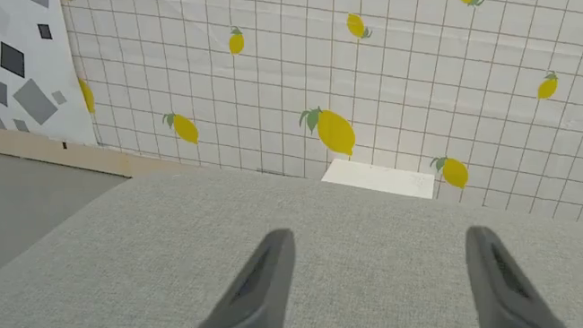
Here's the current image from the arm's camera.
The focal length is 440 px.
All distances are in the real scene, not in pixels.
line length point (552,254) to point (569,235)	48 mm
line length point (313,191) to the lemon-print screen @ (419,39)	500 mm
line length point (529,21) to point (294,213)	602 mm
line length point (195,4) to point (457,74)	509 mm
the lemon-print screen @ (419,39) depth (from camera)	789 mm
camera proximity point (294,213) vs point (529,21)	point (294,213)
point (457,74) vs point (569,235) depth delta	455 mm
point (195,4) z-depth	896 mm
